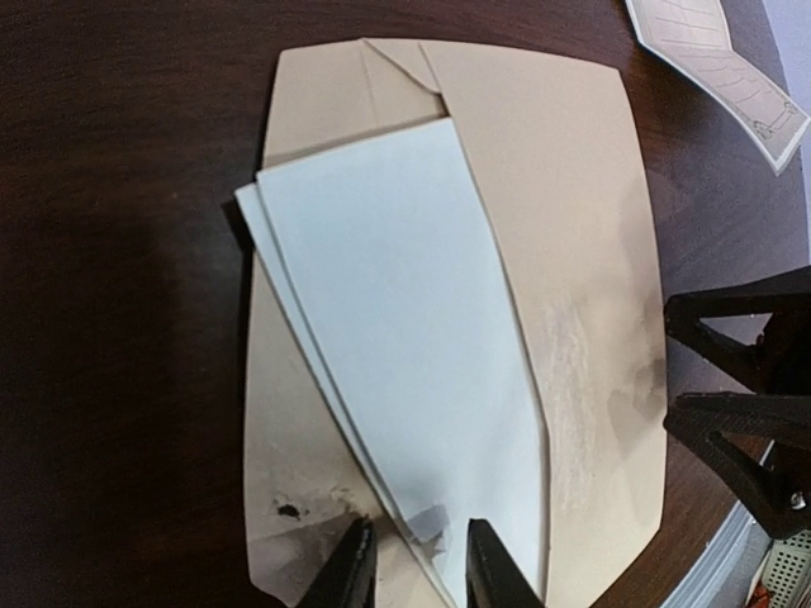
How far in the gripper's pointing direction does the sheet @ (686, 32) lie beyond the fingertips? Round it.
around 0.16 meters

Tell me whether the sheet @ (686, 32) is above or below the gripper axis in the wrist view, and how far. Round it.
up: 0.16 meters

Whether the envelope @ (545, 120) is to the gripper's right. Reply YES or NO.
YES

How far forward is the envelope @ (545, 120), measured from the fingertips along where the gripper points? Round it.
around 0.06 meters

Teleop question: on the wrist feed, do I drive up or down to aim at the envelope @ (545, 120)?
up

By how much, and which way, is the sheet @ (686, 32) off to the side of the gripper? Round it.
right: 0.15 meters

